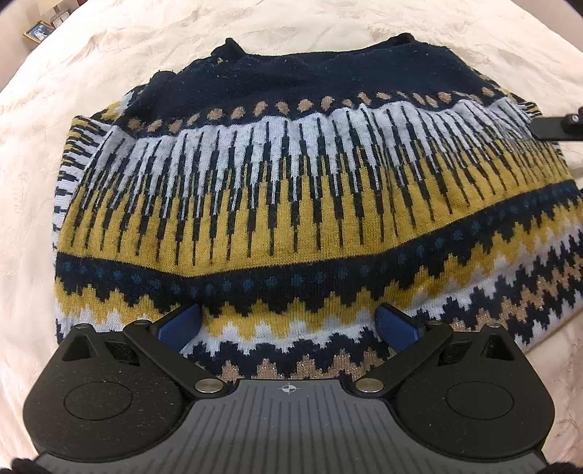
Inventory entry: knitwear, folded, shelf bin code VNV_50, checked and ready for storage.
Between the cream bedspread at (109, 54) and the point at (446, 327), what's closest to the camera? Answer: It looks like the point at (446, 327) is nearer.
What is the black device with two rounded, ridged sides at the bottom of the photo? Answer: A robot gripper
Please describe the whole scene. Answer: A folded knit garment with navy, mustard, pale grey and brown patterns lies on a wrinkled cream cloth. A black two-fingered gripper with blue on its fingers reaches in from the bottom of the view. Part of another dark object pokes in at the right edge.
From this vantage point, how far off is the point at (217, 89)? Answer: Somewhere near 188 millimetres.
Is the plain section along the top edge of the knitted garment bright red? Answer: No, that plain section is dark navy or black.
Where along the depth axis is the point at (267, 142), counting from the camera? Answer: The point at (267, 142) sits about 161 millimetres away.
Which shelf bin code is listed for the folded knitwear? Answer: VNV_50
